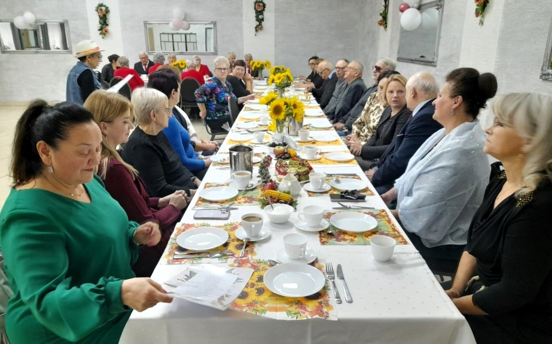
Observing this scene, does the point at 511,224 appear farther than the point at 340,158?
No

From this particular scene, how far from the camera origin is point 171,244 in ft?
4.84

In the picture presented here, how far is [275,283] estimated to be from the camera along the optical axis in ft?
3.92

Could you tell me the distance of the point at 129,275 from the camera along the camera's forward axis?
1.47 m

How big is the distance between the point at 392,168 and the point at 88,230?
6.78 feet

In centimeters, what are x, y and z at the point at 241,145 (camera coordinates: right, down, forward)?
(-21, -16, 228)

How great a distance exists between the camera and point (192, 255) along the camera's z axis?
1.39 metres

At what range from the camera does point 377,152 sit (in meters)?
3.29

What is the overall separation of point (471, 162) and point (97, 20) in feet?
34.9

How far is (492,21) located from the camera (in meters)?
3.57

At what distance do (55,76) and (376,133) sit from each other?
10078 millimetres

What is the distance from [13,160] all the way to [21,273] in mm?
351

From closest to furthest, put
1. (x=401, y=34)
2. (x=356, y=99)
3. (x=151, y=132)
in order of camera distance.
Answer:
(x=151, y=132) → (x=356, y=99) → (x=401, y=34)

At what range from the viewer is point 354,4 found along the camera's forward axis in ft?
31.4

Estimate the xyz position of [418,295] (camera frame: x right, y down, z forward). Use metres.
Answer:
(0.45, 0.39, 1.17)

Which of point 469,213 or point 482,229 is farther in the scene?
point 469,213

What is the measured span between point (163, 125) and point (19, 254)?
151 centimetres

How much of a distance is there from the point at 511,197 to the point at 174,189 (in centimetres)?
188

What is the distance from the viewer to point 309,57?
1002cm

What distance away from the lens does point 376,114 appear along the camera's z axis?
3.78 metres

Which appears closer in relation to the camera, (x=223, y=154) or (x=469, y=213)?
(x=469, y=213)

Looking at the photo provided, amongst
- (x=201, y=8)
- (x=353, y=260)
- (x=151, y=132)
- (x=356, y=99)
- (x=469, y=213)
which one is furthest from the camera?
(x=201, y=8)

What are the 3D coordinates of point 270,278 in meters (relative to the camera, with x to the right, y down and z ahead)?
(-0.02, 0.35, 1.21)
